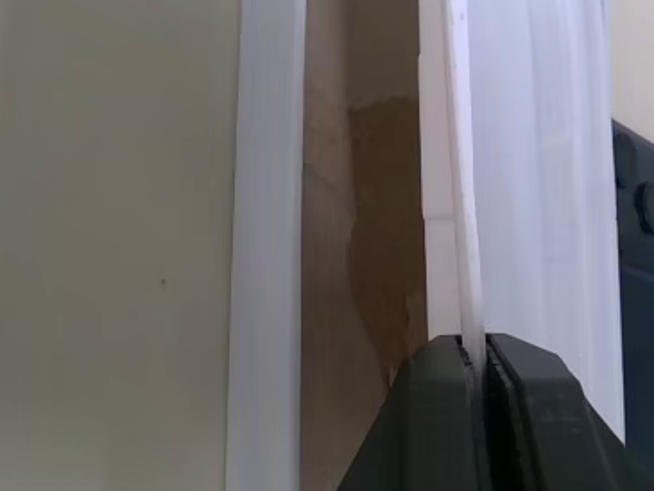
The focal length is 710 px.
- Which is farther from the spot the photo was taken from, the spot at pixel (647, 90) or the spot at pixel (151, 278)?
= spot at pixel (647, 90)
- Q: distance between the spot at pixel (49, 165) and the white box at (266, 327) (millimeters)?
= 40
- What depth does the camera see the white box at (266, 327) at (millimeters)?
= 117
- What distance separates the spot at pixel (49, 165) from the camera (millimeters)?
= 108
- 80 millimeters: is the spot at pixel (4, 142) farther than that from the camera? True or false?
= True
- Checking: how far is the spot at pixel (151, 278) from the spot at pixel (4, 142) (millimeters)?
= 28
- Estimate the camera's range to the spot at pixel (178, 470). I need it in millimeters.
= 114
